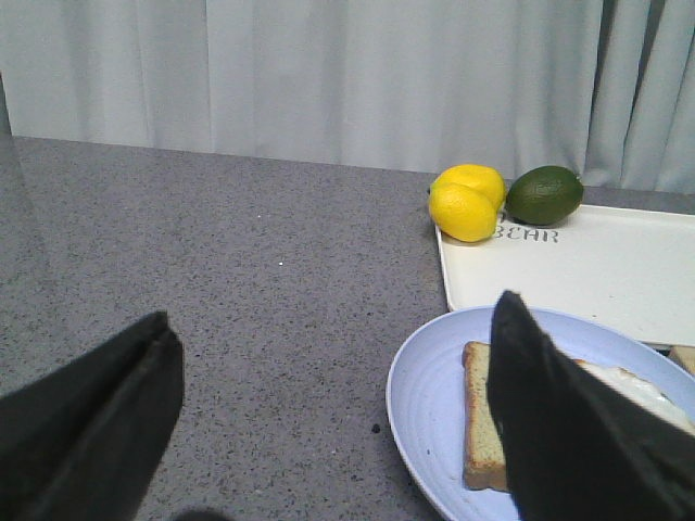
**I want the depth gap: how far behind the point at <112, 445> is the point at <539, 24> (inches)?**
23.0 inches.

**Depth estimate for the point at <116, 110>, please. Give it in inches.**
29.3 inches.

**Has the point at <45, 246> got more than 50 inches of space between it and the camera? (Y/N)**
N.

